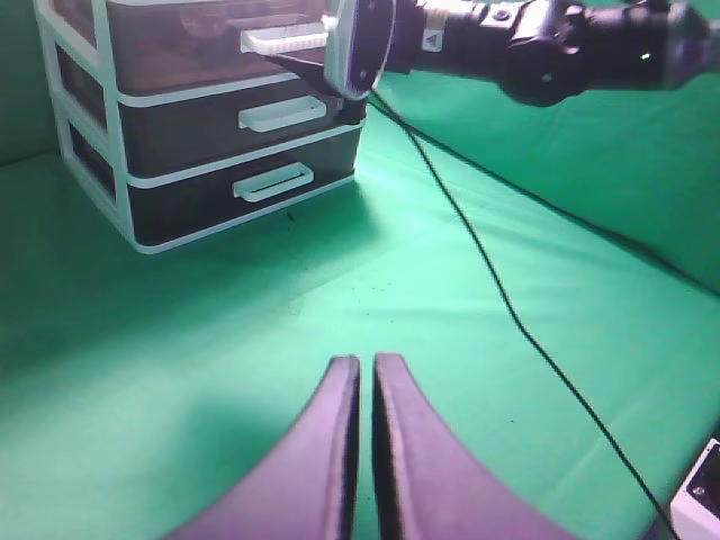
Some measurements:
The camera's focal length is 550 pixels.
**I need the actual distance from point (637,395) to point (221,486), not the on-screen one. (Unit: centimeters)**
44 centimeters

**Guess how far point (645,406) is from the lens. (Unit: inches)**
24 inches

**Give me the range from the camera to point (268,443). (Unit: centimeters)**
49 centimeters

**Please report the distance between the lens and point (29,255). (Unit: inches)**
24 inches

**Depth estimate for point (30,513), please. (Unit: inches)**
16 inches

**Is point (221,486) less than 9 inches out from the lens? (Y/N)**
N

